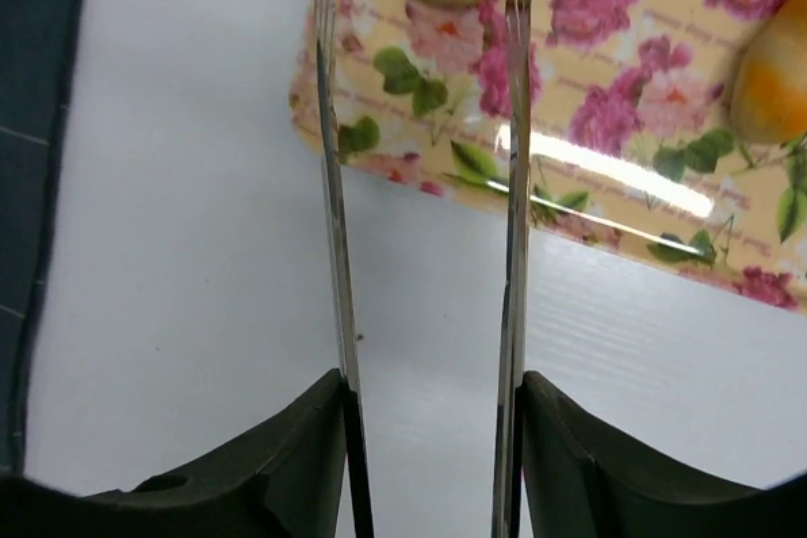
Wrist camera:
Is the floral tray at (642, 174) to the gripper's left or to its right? right
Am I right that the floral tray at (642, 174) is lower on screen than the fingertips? no
